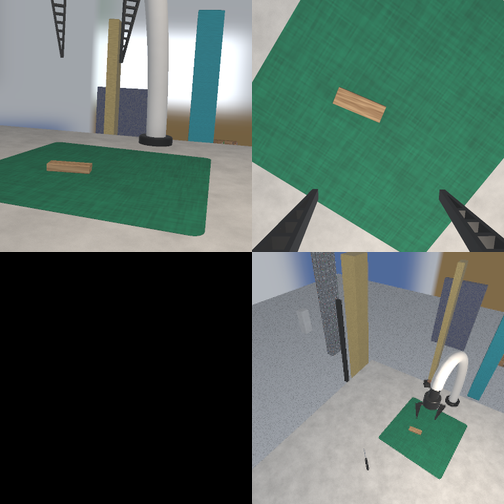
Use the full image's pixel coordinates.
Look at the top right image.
how far away is the surface at (x=328, y=93) from the block @ (x=359, y=104)
49 mm
Which is further into the scene, the surface at (x=343, y=217) or the surface at (x=447, y=21)?
the surface at (x=343, y=217)
What is the depth value of the block @ (x=359, y=104)?
320 mm
Compute the depth of the surface at (x=457, y=89) in camera coordinates.
334 mm
